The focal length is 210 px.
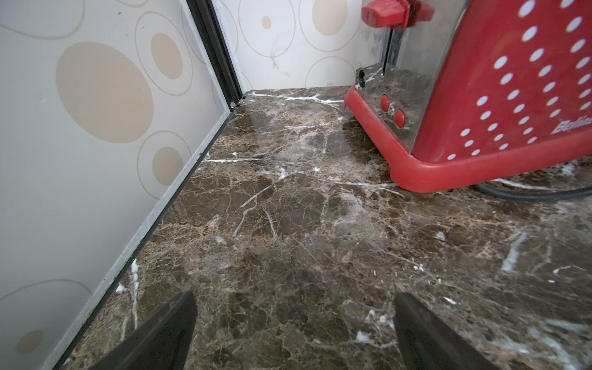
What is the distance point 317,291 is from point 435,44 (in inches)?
7.47

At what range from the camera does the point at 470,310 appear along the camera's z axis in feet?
0.482

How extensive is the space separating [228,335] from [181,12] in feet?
1.435

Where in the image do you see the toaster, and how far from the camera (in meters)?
[496, 106], 0.143 meters

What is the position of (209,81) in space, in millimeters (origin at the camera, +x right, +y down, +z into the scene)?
(-168, -193, 413)

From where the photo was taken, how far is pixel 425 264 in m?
0.170

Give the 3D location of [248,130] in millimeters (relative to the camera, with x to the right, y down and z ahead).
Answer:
(-72, -81, 333)

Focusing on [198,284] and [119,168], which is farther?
[119,168]

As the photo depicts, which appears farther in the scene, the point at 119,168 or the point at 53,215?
the point at 119,168

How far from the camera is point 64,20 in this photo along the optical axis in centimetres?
20.5

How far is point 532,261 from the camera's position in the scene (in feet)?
0.524

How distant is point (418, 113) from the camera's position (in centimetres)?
17.0

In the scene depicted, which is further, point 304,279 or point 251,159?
point 251,159

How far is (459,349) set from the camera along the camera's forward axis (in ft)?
0.208

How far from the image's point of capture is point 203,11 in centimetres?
35.5

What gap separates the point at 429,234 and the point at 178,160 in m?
0.365

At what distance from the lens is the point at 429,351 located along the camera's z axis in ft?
0.235

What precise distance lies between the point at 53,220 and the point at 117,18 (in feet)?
0.752
